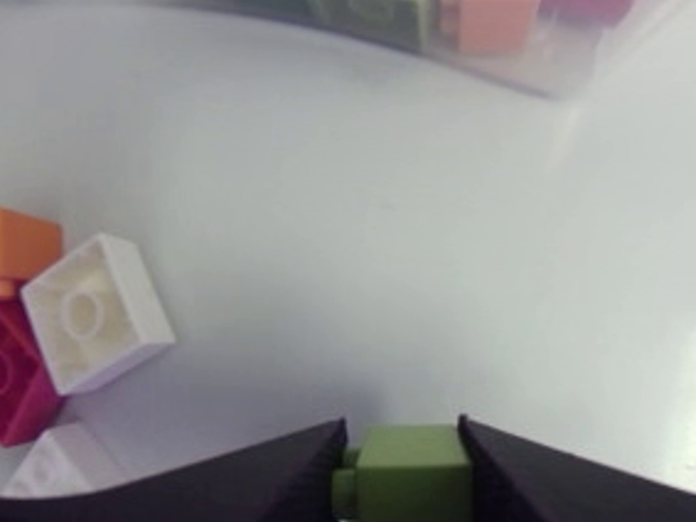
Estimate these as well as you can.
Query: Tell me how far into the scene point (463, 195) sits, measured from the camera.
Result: 5.8 inches.
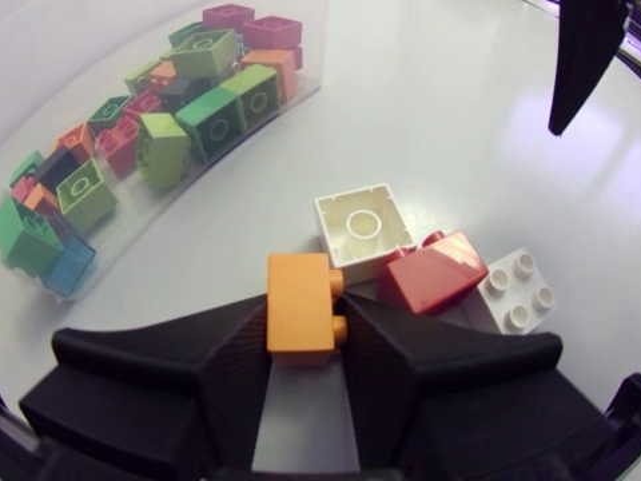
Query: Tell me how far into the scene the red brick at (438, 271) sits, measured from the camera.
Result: 3.6 inches.
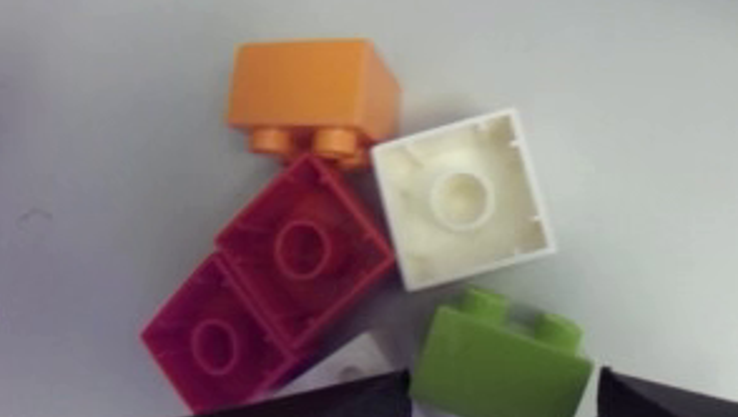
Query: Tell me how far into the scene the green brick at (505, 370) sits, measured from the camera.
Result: 4.5 inches.
